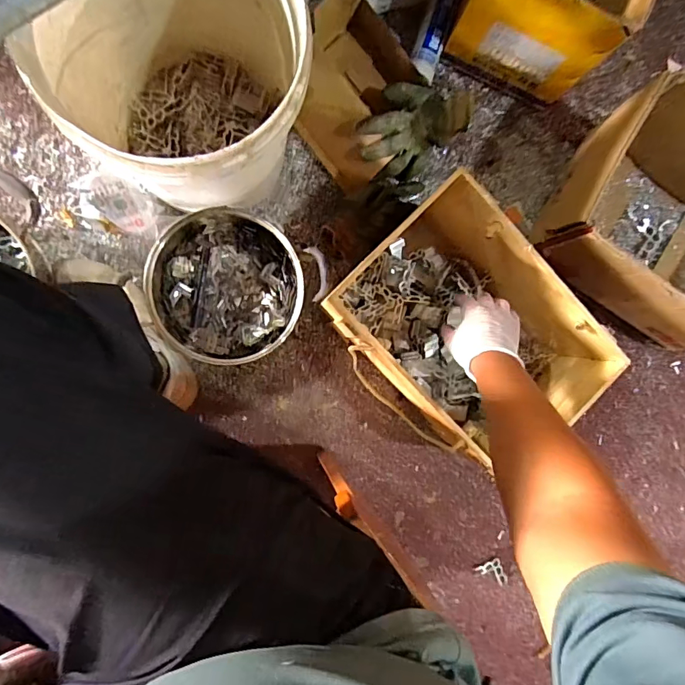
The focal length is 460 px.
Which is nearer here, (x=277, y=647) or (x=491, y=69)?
(x=277, y=647)

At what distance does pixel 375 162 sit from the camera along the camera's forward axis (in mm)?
757

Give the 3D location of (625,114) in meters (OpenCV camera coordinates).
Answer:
(0.418, -0.335, 0.685)

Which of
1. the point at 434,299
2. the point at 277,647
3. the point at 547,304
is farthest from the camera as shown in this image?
the point at 434,299

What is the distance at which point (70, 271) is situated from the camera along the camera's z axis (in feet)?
2.318

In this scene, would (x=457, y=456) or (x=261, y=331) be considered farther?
(x=457, y=456)

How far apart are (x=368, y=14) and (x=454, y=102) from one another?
0.634 feet

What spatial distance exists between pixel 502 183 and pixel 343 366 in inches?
17.33

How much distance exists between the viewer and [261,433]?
79.6 centimetres

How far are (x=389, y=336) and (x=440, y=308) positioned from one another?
98mm

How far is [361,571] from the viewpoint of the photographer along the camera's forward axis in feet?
1.134

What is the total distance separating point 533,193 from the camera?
0.844 meters

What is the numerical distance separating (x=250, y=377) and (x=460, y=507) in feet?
1.478

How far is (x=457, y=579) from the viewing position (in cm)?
82.0

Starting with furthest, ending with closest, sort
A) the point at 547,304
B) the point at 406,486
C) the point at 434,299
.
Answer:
1. the point at 406,486
2. the point at 434,299
3. the point at 547,304

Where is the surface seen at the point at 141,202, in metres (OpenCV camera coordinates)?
(-0.303, -0.211, 0.704)

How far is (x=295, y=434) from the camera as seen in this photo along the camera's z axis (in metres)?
0.806

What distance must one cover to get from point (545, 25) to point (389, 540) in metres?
0.858

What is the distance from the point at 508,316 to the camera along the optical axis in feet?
2.110

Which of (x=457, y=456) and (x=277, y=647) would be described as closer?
(x=277, y=647)

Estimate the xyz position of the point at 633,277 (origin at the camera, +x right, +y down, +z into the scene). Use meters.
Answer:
(0.424, -0.094, 0.666)

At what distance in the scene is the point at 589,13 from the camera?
0.632m

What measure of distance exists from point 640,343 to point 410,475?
50.7 centimetres
